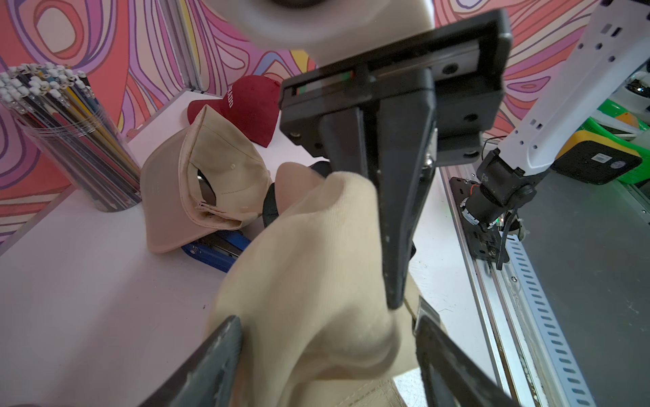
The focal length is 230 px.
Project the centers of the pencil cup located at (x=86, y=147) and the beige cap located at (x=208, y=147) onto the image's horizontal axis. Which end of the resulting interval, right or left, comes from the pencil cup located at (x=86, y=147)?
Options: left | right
left
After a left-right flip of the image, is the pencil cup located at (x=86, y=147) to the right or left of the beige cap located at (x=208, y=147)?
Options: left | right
right
